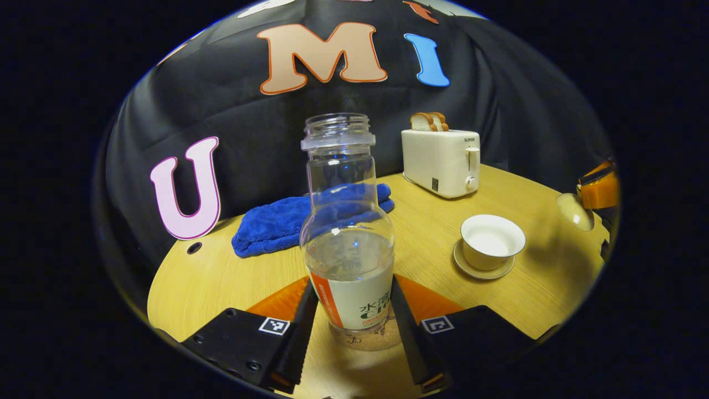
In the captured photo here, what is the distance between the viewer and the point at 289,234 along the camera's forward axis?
0.969 feet

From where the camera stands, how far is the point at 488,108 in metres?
0.511

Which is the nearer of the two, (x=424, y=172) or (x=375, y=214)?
(x=375, y=214)

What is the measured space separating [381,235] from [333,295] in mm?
51

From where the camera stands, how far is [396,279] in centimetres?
12.2

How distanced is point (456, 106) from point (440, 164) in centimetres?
42.0

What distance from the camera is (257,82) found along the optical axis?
0.293 metres

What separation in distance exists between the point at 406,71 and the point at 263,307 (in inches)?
25.37

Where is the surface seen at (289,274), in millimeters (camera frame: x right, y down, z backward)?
(-93, 118, -223)

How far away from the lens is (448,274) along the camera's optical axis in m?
0.174

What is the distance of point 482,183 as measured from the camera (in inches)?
16.42

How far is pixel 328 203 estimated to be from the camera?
8.6 cm

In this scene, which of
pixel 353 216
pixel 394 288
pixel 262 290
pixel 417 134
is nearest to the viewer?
pixel 353 216

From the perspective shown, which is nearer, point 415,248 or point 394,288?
point 394,288

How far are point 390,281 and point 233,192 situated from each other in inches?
19.10

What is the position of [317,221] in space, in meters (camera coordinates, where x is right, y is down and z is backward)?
(-0.019, 0.011, -0.089)

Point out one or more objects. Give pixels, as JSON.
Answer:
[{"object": "cork coaster", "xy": [368, 339]}, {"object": "water bottle", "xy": [348, 233]}]

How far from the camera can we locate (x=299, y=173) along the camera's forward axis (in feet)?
1.510
